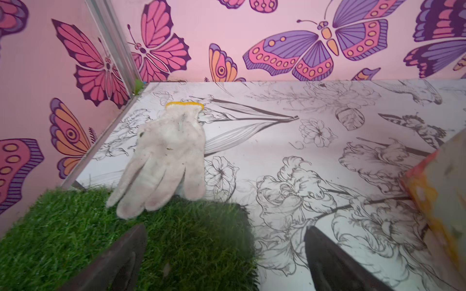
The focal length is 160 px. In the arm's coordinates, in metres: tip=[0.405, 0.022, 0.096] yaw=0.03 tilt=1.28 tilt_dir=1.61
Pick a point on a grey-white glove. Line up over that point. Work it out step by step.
Grey-white glove: pixel (164, 161)
Spot straight below the gripper: (226, 268)
Gap right in the image ≈ -0.085 m
Gap up in the image ≈ 0.121 m
Image right, in the arm's axes = (cos(yaw), sin(yaw)) = (cos(0.03), sin(0.03)) = (1.000, 0.030)
Image up, in the arm's axes = (-sin(yaw), cos(yaw)) = (-0.030, 1.000)
Move = gap right * image right + gap up * image up = -0.085 * (1.000, 0.030) + 0.121 * (-0.030, 1.000) = (-0.089, 0.118) m
Goal = tip + move = (0.405, 0.022) + (-0.089, 0.118) = (0.316, 0.140) m
Length of the move = sqrt((-0.089)^2 + 0.118^2) = 0.148 m
Lined up already (within 0.02 m)? 0.148 >= 0.02, so no
